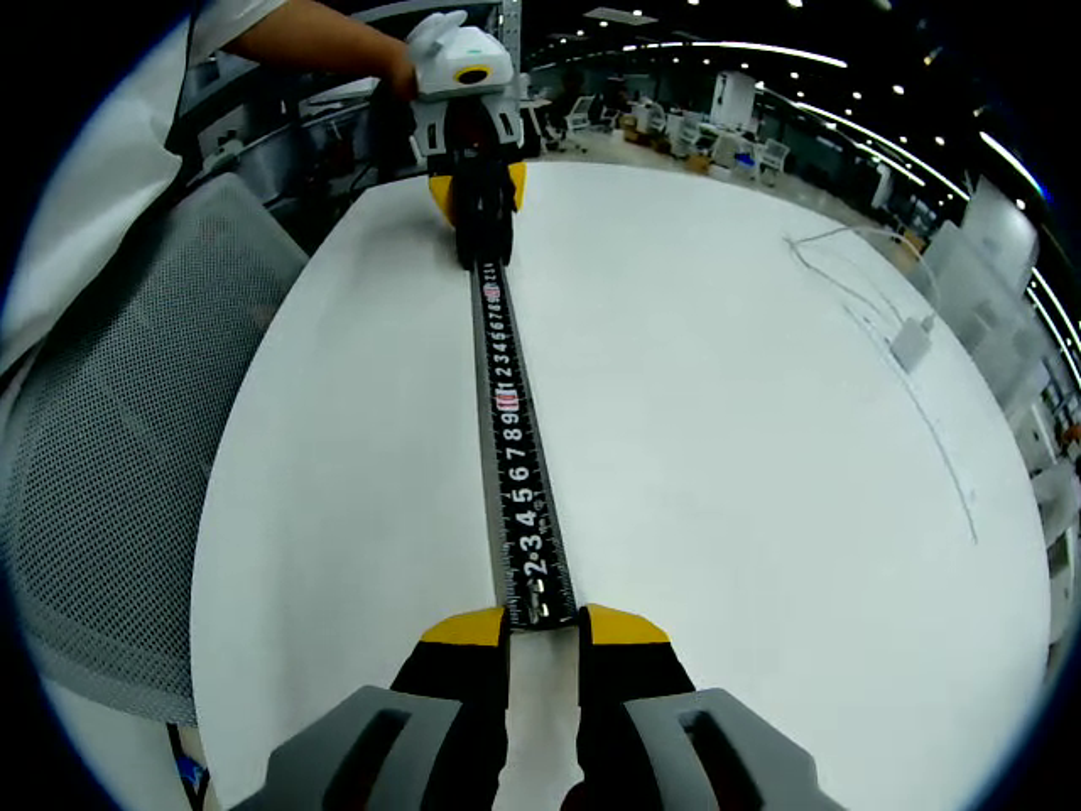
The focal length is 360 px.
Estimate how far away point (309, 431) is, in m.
0.17
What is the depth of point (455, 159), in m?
0.25
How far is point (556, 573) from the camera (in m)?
0.13
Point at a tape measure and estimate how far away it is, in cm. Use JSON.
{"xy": [537, 595], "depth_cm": 12.2}
